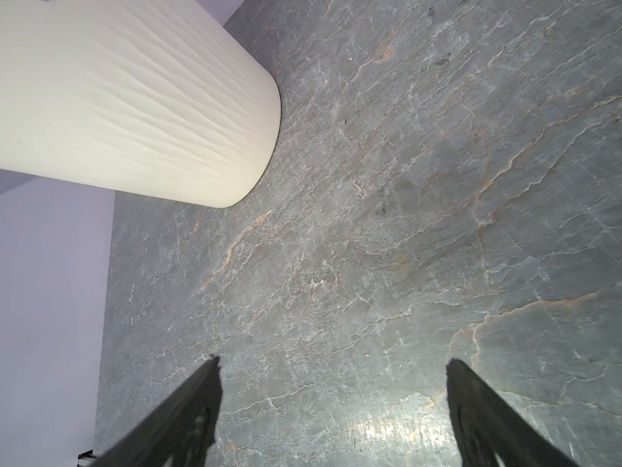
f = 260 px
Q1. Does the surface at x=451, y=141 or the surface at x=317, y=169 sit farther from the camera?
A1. surface at x=317, y=169

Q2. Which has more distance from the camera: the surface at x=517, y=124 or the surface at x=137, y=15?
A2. surface at x=137, y=15

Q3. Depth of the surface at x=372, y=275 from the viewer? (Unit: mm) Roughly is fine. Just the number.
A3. 251

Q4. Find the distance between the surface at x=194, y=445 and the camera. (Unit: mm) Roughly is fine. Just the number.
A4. 86

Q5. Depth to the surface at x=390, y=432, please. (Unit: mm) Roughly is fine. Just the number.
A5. 222

